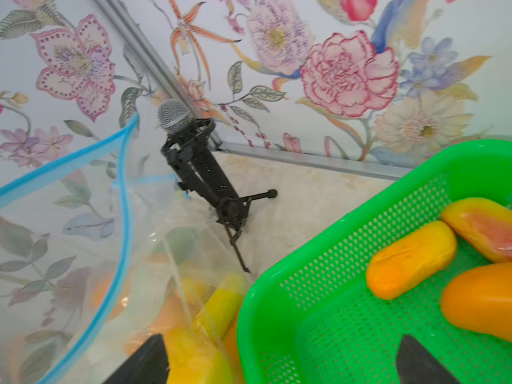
Left of the end effector or right of it, where's the yellow mango seen at <422, 252>?
=> right
Forward gap along the tool axis between gripper tips and the yellow mango seen at <422, 252> in mm? Digits only.
=> 193
What side-to-side motion aligns the claw with the green plastic basket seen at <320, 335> in mm? Digits only. Positive means left.
=> -43
Is the green plastic basket beyond where the jaws end up after a 90 millimetres advance along their pointing direction? (yes/no)
=> yes
